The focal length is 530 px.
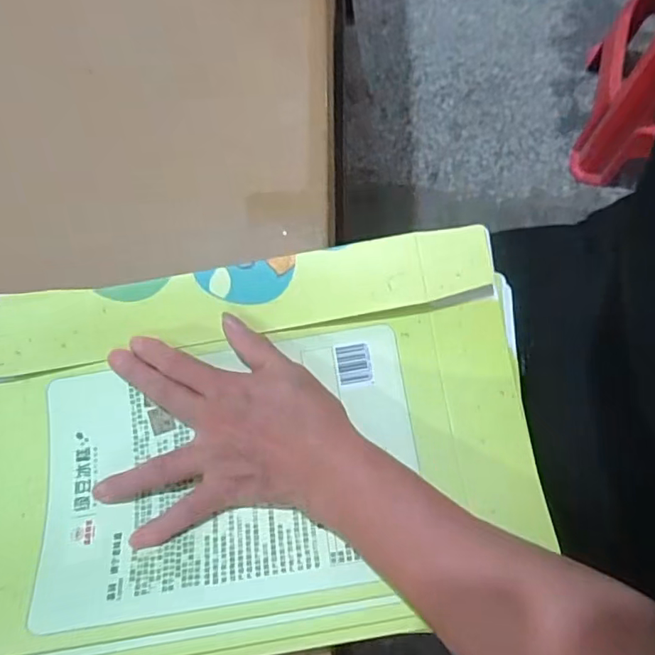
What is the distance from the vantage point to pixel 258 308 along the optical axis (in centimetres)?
36.4

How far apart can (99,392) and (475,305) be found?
26.3cm

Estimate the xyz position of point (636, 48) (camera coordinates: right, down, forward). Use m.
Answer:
(0.718, -0.642, 1.253)

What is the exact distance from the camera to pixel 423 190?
117.2 centimetres

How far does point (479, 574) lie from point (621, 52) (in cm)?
122.8

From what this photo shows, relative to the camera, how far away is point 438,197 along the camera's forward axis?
1.161 m

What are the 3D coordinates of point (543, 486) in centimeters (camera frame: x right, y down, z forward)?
(14.0, 10.4, 33.0)

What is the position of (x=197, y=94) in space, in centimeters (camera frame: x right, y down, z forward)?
(-11.2, -20.0, 48.1)

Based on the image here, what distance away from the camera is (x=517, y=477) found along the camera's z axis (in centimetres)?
32.9

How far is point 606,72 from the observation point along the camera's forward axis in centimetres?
114.6

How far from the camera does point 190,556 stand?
0.314 meters

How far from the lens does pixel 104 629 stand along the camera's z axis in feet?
0.964

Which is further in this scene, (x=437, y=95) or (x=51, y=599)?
(x=437, y=95)

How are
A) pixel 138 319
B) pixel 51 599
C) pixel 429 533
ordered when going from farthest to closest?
1. pixel 138 319
2. pixel 51 599
3. pixel 429 533

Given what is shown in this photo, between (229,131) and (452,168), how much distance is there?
823 millimetres

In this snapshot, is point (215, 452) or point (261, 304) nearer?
point (215, 452)

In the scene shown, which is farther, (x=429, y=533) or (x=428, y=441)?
(x=428, y=441)

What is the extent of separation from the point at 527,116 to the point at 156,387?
115.5 centimetres

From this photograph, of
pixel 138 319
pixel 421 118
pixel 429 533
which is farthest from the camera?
pixel 421 118

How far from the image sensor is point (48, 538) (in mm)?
327

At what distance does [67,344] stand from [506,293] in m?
0.307

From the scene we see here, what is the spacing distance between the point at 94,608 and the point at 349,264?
0.857 feet

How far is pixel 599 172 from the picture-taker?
1130mm
